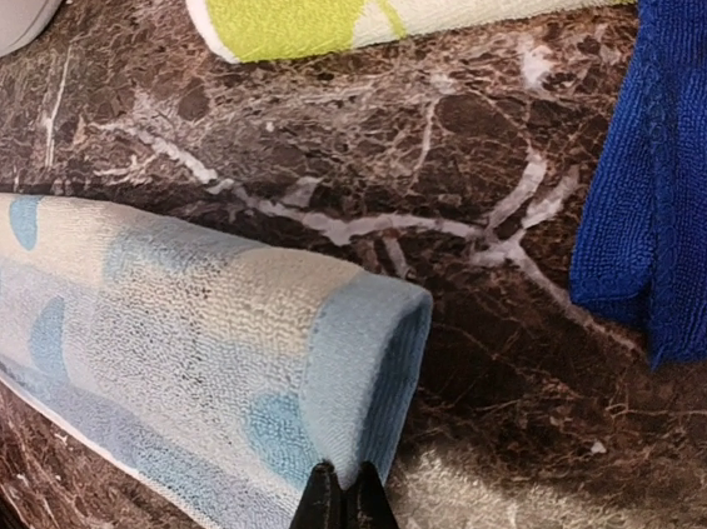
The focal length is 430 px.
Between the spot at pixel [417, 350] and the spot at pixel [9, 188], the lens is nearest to the spot at pixel [417, 350].
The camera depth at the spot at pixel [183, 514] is 16 centimetres.
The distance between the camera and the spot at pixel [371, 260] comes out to 12 centimetres.
